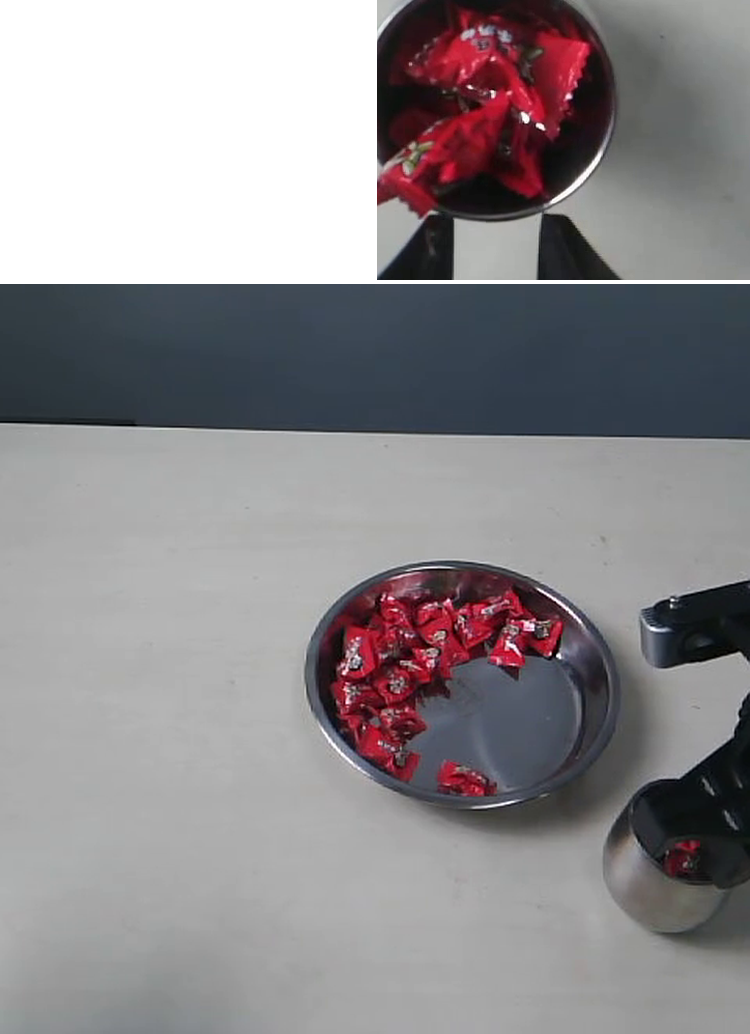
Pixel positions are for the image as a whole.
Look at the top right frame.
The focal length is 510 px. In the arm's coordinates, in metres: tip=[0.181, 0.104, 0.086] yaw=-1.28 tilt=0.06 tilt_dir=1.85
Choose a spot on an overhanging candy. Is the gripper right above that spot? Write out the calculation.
Overhanging candy: at (404, 184)
Where the gripper would land: (500, 219)
Offset right in the picture ≈ -0.022 m
Offset up in the picture ≈ 0.015 m
Picture right, in the arm's axes = (cos(yaw), sin(yaw)) = (cos(-1.28), sin(-1.28)) = (0.287, -0.958)
Picture up, in the arm's axes = (-sin(yaw), cos(yaw)) = (0.958, 0.287)
Move = offset right · picture right + offset up · picture up = -0.022 · (0.287, -0.958) + 0.015 · (0.958, 0.287) = (0.008, 0.025) m
Target = tip + move = (0.181, 0.104) + (0.008, 0.025) = (0.189, 0.129) m
Distance to move = √(0.008² + 0.025²) = 0.026 m
Lined up (within 0.02 m)? 0.026 ≥ 0.02, so no
